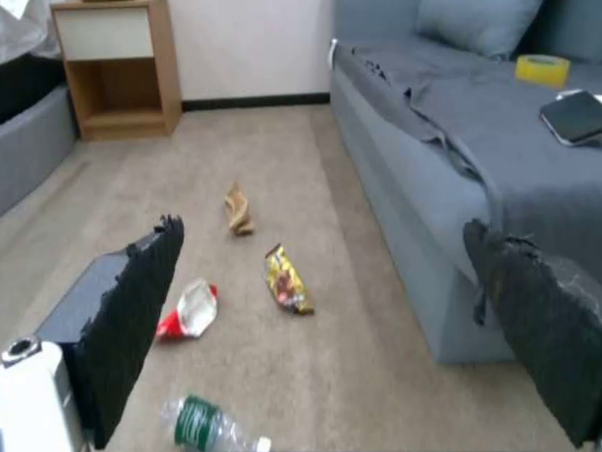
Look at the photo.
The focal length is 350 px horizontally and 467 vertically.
(1) For this image, determine the depth of the surface at <76, 87>. Report lengths in cm.
Solution: Roughly 152.1cm
(2) What is the depth value of the red-white wrapper at <190, 311>? Report lengths in cm.
Solution: Roughly 72.6cm
(3) Is it the case that the yellow-red snack wrapper at <286, 281> lies farther from the camera than the surface at <54, 239>? True or false?
Solution: False
